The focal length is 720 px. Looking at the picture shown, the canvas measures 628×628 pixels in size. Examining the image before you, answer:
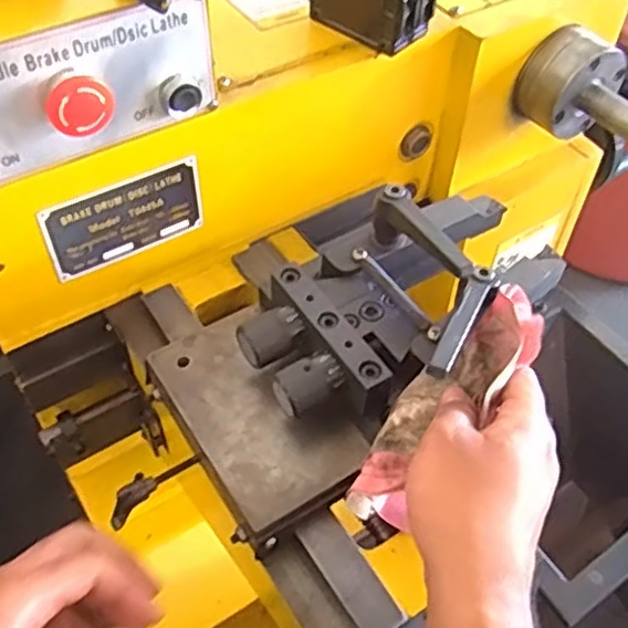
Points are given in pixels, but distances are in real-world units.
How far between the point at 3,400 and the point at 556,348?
662 millimetres

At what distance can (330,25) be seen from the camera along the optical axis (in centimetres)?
58.4

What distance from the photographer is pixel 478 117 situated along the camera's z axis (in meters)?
0.651

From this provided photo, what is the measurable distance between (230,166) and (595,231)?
1070 millimetres

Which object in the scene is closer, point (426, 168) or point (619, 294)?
point (426, 168)

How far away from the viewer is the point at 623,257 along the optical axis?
1.422 m

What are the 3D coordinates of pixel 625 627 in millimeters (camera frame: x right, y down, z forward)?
(436, 438, 1022)

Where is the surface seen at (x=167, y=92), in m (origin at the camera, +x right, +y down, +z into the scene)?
(-0.097, -0.147, 0.471)

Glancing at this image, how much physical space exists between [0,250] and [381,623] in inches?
13.37

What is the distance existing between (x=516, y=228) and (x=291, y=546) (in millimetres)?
449

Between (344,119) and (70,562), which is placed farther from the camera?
(344,119)

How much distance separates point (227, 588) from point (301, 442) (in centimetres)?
34.2

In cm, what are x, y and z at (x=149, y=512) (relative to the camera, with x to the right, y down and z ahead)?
(-16.0, 19.3, 70.9)

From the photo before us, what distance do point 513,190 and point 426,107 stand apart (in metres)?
0.144

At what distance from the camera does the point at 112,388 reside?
61.9cm

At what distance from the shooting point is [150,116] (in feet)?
1.575

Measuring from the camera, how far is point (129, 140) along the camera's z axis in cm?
48.7

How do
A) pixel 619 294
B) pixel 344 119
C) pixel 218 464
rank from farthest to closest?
pixel 619 294 > pixel 344 119 > pixel 218 464

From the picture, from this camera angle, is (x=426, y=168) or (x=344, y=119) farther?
(x=426, y=168)

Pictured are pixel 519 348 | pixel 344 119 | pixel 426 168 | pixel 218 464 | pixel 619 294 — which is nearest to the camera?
pixel 519 348

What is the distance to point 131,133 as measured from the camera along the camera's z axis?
0.481 metres

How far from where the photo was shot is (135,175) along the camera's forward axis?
1.661 feet

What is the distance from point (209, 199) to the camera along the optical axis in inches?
22.42
